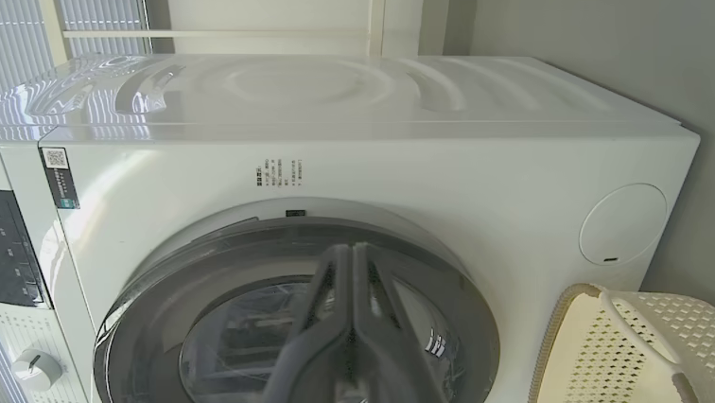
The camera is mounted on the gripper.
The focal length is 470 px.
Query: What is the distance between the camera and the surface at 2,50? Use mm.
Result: about 997 mm
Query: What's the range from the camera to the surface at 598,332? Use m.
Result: about 0.551 m
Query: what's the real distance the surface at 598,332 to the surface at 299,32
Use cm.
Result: about 82.8 cm
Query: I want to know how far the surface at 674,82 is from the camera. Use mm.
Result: about 503 mm
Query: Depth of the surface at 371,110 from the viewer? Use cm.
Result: about 49.1 cm
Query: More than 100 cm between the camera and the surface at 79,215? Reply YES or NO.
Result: NO
